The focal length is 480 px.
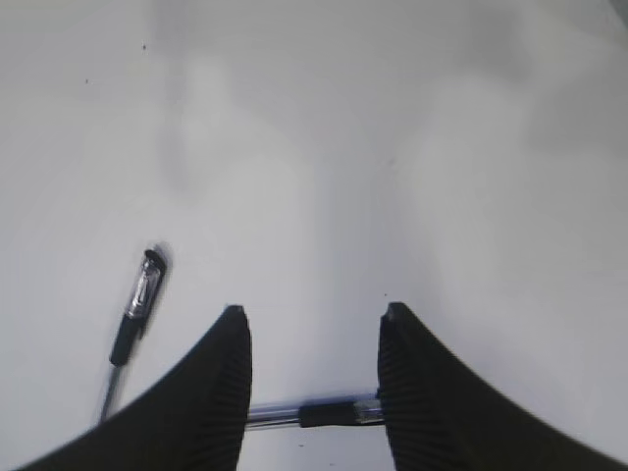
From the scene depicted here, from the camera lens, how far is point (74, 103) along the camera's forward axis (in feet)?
0.811

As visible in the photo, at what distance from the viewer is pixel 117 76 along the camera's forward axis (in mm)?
240

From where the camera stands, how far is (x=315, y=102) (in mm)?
224

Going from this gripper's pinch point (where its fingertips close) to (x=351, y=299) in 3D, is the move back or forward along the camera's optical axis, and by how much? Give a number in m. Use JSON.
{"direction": "forward", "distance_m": 0.120}

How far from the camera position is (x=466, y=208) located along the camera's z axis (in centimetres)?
22.1

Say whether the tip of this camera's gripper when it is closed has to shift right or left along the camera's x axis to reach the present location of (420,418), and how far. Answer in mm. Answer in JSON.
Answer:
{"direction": "right", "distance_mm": 18}

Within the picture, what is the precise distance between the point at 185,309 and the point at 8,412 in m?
0.147

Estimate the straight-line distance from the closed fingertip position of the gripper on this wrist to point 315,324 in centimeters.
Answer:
13.0

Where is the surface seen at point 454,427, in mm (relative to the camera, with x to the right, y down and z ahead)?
(19, 29, 68)

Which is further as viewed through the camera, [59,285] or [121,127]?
[59,285]

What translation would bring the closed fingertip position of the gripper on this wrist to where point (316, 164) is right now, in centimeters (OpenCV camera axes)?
(0.1, -5.1, 10.9)

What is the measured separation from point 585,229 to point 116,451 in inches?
8.26

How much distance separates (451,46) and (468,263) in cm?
9.8

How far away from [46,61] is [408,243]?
0.203 metres

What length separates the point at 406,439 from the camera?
9.1cm

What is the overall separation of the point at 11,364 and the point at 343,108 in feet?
0.822

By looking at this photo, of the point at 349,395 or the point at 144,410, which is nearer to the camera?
the point at 144,410

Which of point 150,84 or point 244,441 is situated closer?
point 150,84

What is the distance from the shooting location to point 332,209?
23.3cm

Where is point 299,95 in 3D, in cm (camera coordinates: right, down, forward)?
(-0.8, -5.7, 22.5)

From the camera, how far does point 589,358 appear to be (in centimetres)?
22.5

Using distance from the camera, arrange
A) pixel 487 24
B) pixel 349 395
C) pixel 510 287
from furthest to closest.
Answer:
1. pixel 349 395
2. pixel 510 287
3. pixel 487 24

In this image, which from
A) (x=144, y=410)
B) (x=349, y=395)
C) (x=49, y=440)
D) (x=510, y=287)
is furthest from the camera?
(x=49, y=440)

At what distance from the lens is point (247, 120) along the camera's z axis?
23.2 centimetres

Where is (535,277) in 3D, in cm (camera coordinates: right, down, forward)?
(10.0, 2.8, 22.2)

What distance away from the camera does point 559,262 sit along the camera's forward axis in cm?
21.8

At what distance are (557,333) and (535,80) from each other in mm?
115
